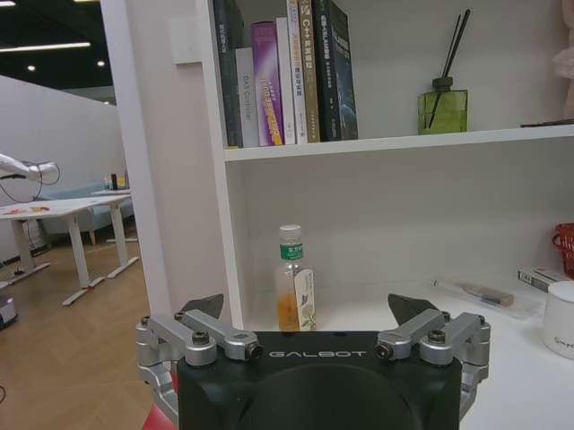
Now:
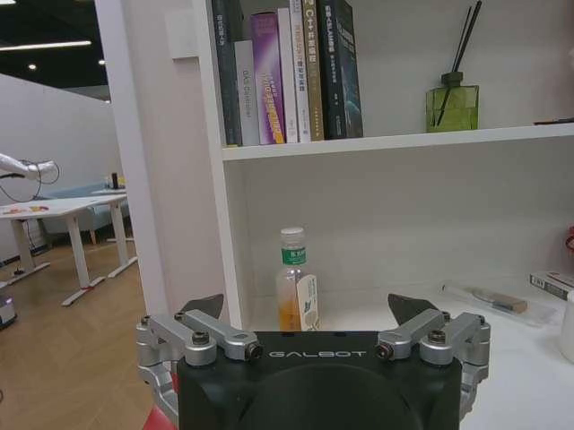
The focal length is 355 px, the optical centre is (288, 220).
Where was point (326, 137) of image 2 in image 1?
[322, 139]
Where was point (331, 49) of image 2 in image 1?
[326, 56]
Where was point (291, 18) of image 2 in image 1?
[289, 27]
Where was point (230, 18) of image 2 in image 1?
[231, 26]
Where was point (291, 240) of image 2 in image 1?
[289, 236]
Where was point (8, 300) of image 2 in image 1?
[9, 300]
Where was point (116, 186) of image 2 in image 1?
[115, 187]
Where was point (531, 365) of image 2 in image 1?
[514, 354]
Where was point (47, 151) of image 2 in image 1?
[47, 152]
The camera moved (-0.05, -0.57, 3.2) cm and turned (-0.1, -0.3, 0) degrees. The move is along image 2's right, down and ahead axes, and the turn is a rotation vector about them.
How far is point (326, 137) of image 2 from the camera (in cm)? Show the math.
In image 1: (322, 139)
Lens distortion: small
With the camera's turn undone = (322, 139) rotated by (0.1, 0.3, 0) degrees = (324, 138)
Parallax in x = 324 - 326 = -2 px, too small to triangulate
Estimated depth ~ 58.1 cm
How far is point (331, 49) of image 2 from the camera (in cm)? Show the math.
In image 1: (326, 56)
Lens distortion: small
With the camera's turn undone = (326, 56) rotated by (0.1, 0.3, 0) degrees = (328, 55)
Parallax in y = 55 - 49 = 6 px, too small to triangulate
Estimated depth ~ 54.1 cm
